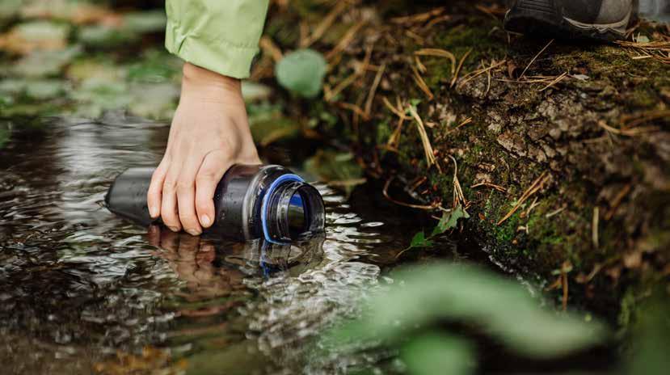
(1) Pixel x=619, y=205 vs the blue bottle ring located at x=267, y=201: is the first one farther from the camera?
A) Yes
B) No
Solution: B
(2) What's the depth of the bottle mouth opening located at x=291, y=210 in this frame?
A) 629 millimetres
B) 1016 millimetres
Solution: B
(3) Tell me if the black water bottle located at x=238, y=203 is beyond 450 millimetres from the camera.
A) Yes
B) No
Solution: A
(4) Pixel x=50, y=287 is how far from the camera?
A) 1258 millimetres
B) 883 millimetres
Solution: B
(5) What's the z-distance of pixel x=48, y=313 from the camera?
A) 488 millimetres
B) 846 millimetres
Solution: B
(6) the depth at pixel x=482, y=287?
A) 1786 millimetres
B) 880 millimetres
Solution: B
